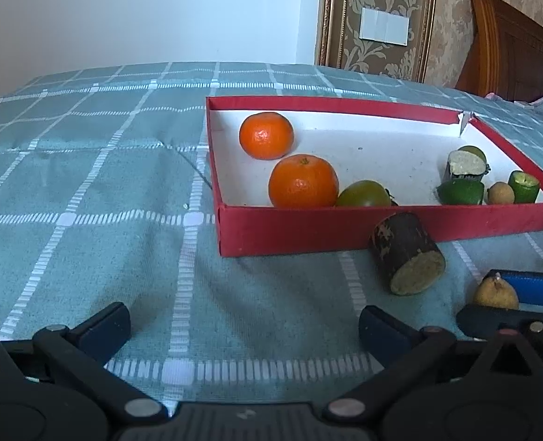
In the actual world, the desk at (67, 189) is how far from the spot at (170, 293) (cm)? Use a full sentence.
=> From the desk at (67, 189) to the spot at (170, 293) it is 13.5cm.
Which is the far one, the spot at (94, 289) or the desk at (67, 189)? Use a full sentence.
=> Given the spot at (94, 289) and the desk at (67, 189), the farther one from the lens is the desk at (67, 189).
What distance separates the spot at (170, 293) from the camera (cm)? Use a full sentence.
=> The spot at (170, 293) lies at roughly 16.3cm from the camera.
